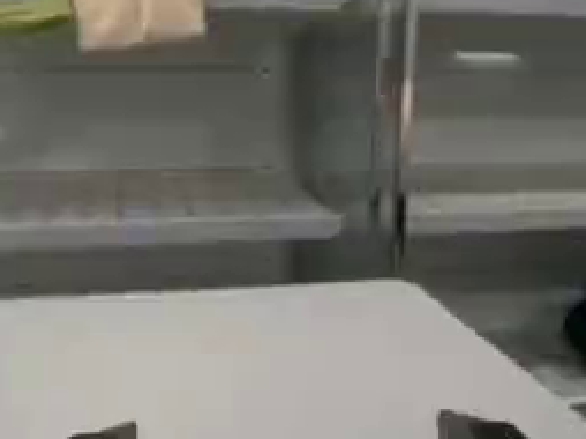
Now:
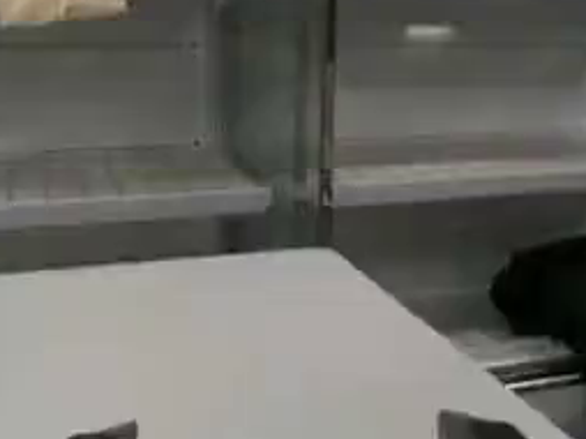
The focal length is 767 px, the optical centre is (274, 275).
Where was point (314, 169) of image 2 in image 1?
[388, 196]
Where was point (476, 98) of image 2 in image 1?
[552, 126]
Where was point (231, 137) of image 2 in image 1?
[302, 161]
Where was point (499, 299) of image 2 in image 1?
[573, 333]
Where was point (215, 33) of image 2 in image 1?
[289, 58]
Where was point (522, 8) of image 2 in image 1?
out of view
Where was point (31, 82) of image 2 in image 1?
[107, 103]
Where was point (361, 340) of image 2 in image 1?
[440, 375]
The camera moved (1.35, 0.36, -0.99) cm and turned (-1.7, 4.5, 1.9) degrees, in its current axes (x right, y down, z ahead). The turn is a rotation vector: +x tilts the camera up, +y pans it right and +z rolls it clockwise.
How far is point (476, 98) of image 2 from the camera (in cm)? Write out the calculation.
In image 1: (552, 126)
Lens distortion: small
With the camera's turn undone = (552, 126) rotated by (1.7, -4.5, -1.9) degrees = (482, 98)
Disparity in x = 482 − 476 = 6 px, too small to triangulate
Depth ≈ 174.4 cm
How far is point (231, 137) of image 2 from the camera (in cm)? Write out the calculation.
In image 1: (302, 161)
Lens distortion: small
With the camera's turn undone = (302, 161) rotated by (1.7, -4.5, -1.9) degrees = (238, 138)
Disparity in x = 238 − 231 = 7 px, too small to triangulate
Depth ≈ 156.9 cm
